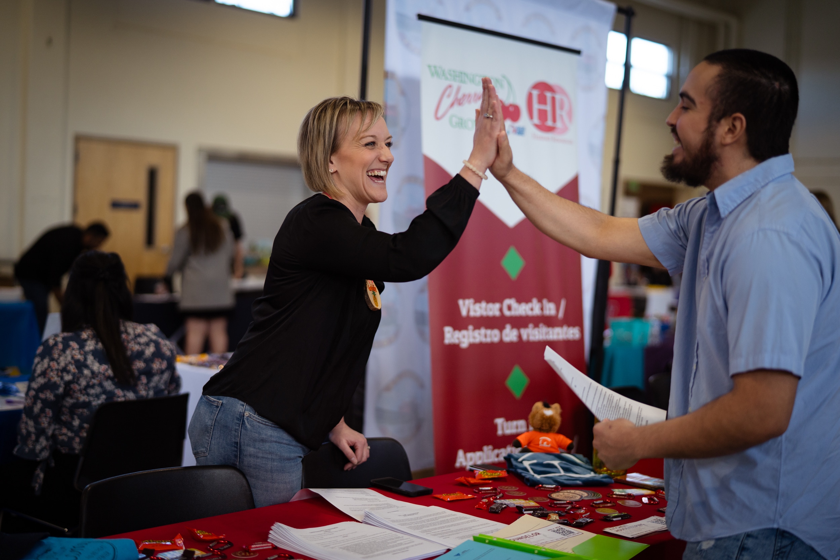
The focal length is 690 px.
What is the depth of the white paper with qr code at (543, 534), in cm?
131.6
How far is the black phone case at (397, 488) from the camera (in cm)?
157.5
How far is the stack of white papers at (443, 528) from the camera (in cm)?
135.9
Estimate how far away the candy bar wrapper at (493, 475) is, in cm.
176.4
